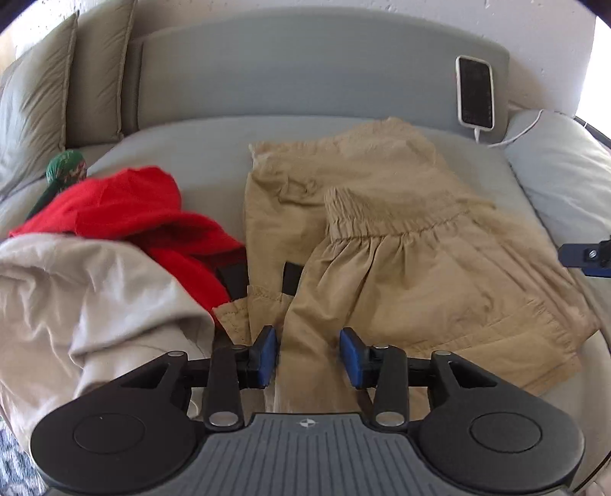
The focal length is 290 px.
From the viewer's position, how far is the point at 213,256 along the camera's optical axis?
0.19m

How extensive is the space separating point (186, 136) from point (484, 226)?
0.49 m

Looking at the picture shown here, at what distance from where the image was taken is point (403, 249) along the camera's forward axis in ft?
0.62

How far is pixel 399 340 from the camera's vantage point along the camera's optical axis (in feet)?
0.51

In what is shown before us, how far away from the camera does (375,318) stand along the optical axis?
0.534 ft

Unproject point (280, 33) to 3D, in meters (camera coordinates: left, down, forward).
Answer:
(0.062, -0.507, 0.455)

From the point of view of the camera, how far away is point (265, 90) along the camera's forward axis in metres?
0.52

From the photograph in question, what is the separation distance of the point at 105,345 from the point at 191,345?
5.2 cm

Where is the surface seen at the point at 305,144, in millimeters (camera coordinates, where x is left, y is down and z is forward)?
(4, -171, 369)

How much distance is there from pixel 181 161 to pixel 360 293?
357 millimetres

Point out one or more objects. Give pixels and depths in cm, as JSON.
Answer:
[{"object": "beige garment", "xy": [76, 305], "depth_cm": 13.8}, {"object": "red garment", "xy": [134, 218], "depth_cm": 16.4}, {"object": "phone", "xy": [475, 91], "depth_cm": 42.6}, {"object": "grey sofa seat", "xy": [191, 152], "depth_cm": 39.9}]

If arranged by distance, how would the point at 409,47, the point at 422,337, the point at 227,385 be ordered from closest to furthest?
the point at 227,385, the point at 422,337, the point at 409,47

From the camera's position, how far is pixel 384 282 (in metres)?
0.18

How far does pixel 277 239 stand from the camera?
20.6 cm

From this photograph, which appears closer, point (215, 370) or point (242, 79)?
point (215, 370)

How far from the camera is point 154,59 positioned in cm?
50.3

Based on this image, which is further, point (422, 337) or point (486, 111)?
point (486, 111)
